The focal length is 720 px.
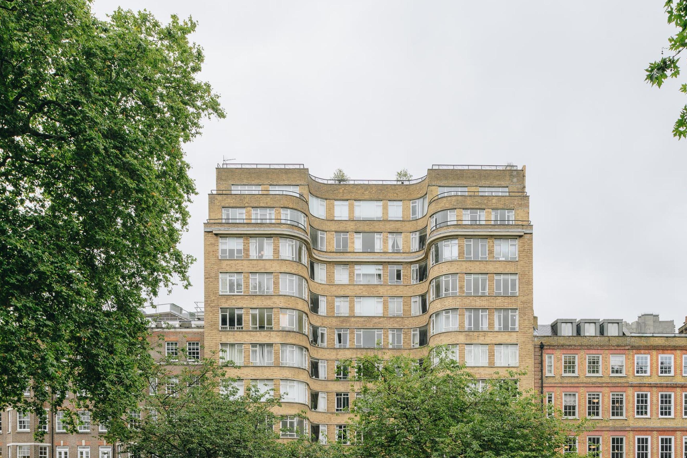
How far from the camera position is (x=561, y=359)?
58.6 meters

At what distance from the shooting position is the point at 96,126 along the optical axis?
24.3 m

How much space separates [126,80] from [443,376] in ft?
62.5

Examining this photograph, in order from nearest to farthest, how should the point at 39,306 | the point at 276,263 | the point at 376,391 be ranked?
the point at 39,306 → the point at 376,391 → the point at 276,263

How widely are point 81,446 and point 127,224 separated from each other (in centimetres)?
4352

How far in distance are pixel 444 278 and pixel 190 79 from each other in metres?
34.2

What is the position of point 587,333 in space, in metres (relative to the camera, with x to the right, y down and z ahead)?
(21.16, 9.09, 61.21)

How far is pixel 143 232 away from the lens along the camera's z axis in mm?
27196

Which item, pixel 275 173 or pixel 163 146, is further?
pixel 275 173

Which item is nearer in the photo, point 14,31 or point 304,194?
point 14,31

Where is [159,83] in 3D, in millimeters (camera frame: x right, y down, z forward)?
(-6981, -5525, 28154)

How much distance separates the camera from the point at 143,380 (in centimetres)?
2879

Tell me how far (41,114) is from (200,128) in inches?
290

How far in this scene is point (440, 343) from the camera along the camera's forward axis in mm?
57578

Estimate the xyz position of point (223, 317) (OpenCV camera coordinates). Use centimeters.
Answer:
(-983, 732, 5953)

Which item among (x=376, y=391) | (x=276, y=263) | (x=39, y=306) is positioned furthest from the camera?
(x=276, y=263)

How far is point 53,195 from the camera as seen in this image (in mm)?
25962

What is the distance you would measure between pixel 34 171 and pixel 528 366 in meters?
41.8

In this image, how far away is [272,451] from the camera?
32819 mm

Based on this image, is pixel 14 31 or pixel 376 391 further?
pixel 376 391

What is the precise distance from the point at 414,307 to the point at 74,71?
44.3 m

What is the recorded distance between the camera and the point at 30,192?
26.4m

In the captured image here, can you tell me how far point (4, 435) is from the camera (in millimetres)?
63743
